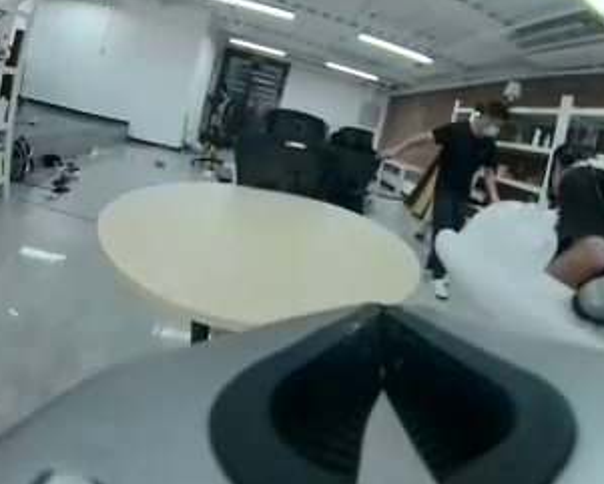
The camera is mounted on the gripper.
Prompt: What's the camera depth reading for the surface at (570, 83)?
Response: Around 206.6 cm

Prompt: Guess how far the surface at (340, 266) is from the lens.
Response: Around 73.5 cm

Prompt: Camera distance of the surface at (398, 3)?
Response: Around 245.1 cm

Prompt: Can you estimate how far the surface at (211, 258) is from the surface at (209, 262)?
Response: Around 2.0 cm

